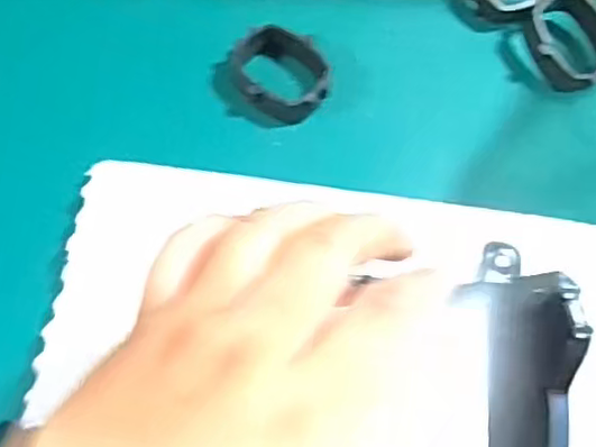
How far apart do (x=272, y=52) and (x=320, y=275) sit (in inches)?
7.31

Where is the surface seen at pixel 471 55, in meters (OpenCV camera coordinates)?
(0.090, -0.086, 0.353)

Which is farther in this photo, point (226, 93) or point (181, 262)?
point (226, 93)

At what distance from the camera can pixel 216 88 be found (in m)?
0.34

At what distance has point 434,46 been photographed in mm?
357

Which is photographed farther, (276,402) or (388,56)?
(388,56)

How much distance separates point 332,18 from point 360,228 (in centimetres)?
19.2

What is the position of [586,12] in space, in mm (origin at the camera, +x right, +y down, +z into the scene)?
(146, -106, 346)

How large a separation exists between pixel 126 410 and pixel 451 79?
0.24 m

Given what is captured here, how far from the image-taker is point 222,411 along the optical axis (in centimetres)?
17.2

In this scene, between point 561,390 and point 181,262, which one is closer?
point 181,262

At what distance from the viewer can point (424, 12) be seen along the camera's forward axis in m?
0.36

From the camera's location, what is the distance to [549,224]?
0.28 metres

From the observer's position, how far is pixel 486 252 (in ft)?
0.83

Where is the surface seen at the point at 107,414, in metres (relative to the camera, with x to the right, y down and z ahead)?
(-0.050, 0.050, 0.180)

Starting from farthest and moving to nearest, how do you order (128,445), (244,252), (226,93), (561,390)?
(226,93)
(561,390)
(244,252)
(128,445)

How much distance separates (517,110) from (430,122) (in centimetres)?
4.5

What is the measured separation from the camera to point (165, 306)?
0.20m

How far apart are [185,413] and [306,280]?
4.8 centimetres

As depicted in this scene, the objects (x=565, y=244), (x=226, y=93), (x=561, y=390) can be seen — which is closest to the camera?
(x=561, y=390)

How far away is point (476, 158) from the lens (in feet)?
1.08

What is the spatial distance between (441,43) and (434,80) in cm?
2.2

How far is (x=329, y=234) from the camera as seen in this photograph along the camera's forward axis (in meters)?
0.20
